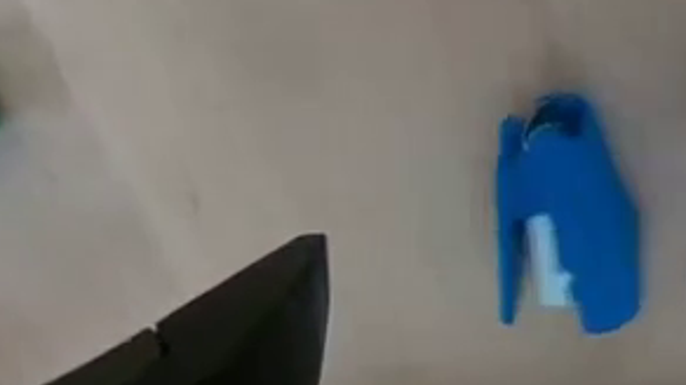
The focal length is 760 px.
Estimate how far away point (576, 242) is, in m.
0.125
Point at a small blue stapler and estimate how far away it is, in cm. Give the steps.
Location: (565, 207)
Endpoints: (568, 95), (568, 306)
Size in the image = 306 - 95 = 211 px
Physical size ≈ 3.6 cm
Depth = focal length * physical size / size in the image = 760 * 3.6 / 211 = 13.0 cm
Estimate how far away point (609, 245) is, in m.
0.126
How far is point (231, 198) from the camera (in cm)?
15.7
